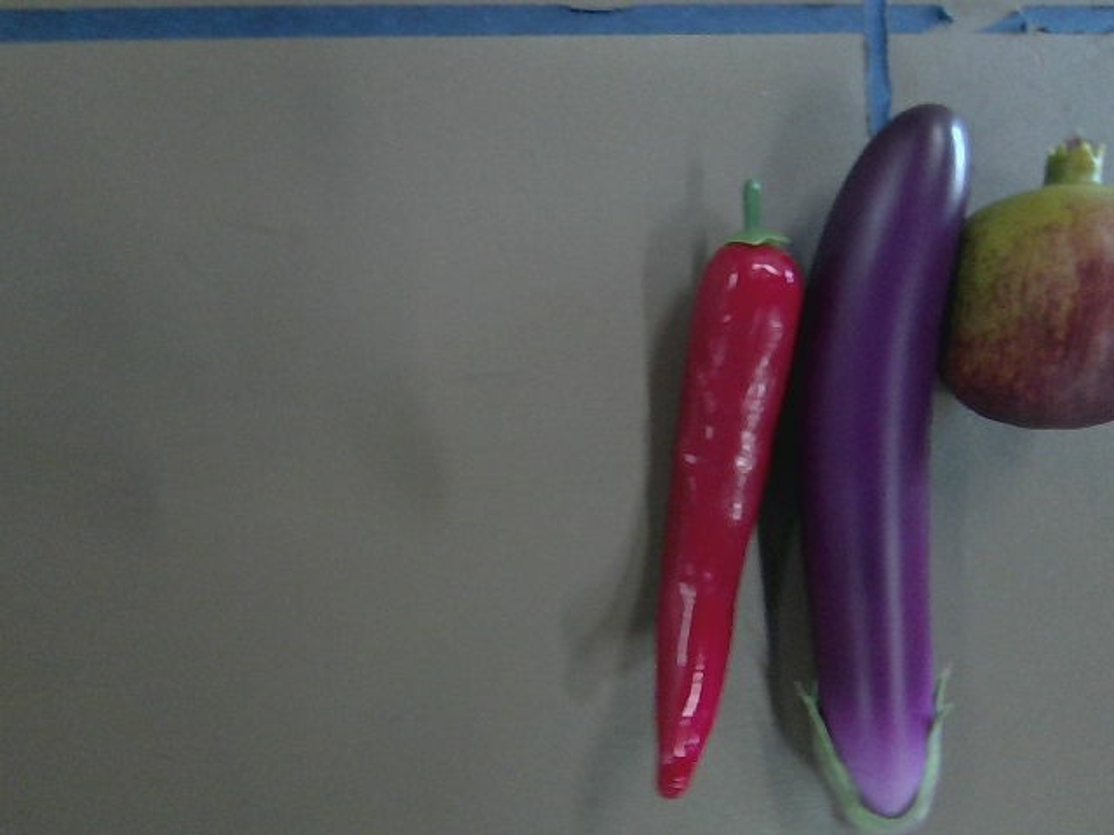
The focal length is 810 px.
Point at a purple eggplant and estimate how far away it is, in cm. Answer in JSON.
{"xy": [883, 261], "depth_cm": 24.4}
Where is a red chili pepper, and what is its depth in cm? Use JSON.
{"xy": [752, 286], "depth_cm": 24.4}
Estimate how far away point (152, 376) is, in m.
0.251
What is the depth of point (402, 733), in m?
0.270
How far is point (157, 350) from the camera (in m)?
0.251
